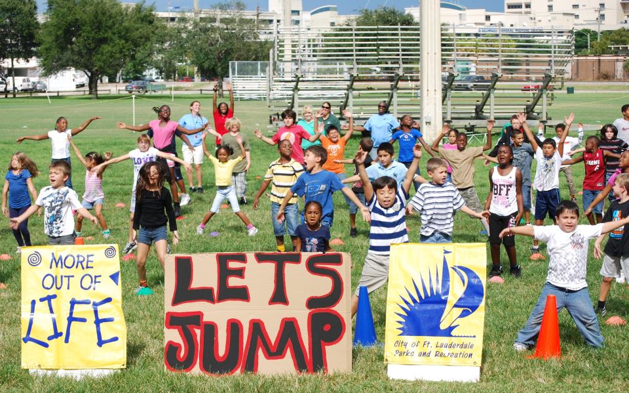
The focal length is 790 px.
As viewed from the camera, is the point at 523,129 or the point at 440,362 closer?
the point at 440,362

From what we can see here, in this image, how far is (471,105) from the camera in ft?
110

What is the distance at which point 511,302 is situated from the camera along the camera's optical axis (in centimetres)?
918

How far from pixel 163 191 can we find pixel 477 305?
438cm

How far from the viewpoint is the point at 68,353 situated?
6.88 m

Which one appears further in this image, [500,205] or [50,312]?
[500,205]

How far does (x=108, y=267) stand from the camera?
6.98 metres

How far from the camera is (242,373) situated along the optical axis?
688 cm

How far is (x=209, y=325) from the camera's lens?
693cm

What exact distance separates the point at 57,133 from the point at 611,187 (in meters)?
10.3

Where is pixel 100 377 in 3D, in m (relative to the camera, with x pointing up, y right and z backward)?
(-1.56, -1.84, -6.79)

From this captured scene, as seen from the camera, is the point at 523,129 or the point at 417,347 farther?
the point at 523,129

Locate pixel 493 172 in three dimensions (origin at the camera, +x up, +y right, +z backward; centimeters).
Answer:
(32, 239, -1054)

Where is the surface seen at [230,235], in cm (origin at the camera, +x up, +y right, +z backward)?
(-66, -143, -1343)

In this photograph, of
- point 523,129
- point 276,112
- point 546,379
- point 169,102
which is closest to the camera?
point 546,379

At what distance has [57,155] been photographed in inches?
613

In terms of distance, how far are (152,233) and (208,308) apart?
279cm

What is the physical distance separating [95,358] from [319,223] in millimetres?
3030

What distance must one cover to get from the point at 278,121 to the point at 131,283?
1868 centimetres

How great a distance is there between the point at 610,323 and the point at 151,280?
5655mm

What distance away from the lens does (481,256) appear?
22.4 feet

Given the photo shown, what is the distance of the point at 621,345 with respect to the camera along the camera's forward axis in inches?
298

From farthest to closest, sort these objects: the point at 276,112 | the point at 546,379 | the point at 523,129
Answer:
the point at 276,112 > the point at 523,129 > the point at 546,379
